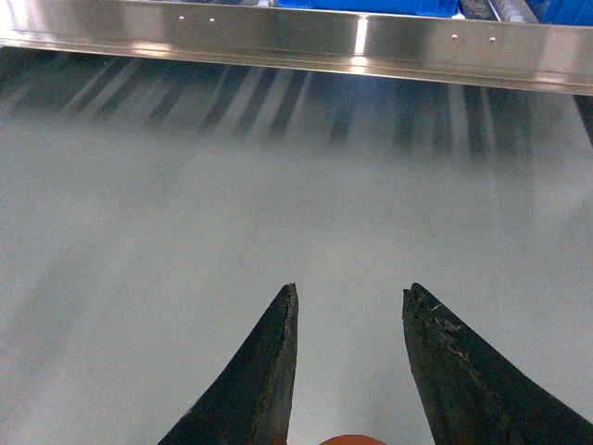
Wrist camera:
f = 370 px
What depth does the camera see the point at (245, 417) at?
0.060 metres.
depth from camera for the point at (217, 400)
0.063 metres.
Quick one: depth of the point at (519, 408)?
0.064 metres.
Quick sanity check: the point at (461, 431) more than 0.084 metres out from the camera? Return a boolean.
False
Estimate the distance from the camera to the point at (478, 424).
0.065 metres.
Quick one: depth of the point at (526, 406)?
0.058 metres.
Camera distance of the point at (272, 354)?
0.073 metres.
